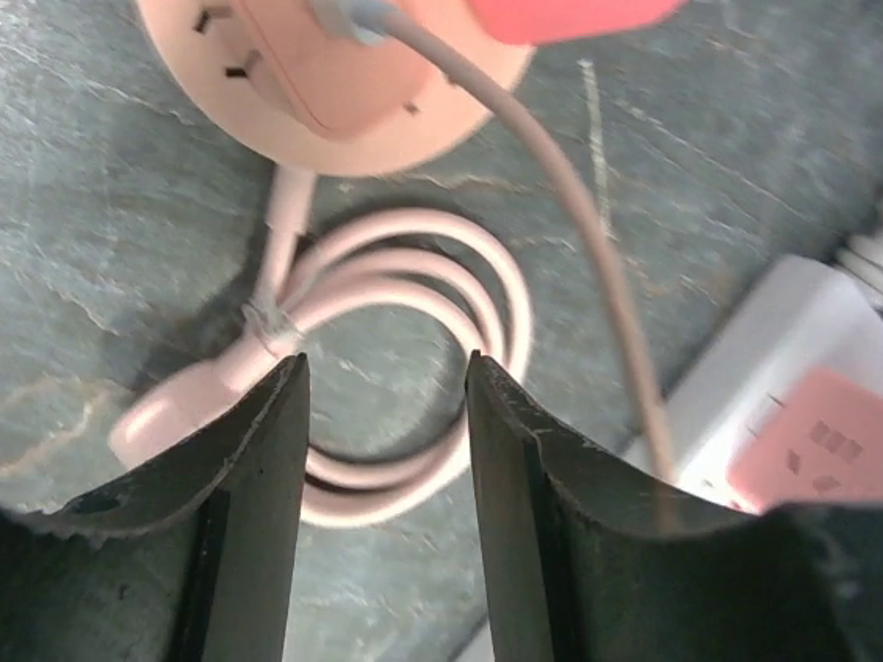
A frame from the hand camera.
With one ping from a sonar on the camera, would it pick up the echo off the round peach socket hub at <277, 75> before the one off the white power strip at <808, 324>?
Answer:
yes
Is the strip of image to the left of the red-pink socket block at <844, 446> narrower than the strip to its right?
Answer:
no
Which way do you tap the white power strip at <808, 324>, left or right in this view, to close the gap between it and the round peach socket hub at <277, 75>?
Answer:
left
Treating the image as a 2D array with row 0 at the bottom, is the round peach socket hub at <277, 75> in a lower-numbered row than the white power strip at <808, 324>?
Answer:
no
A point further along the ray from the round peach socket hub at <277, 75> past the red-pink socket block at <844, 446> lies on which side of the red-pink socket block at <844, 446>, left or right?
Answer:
right
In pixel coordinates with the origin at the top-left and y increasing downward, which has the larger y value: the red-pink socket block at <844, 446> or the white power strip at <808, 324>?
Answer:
the red-pink socket block
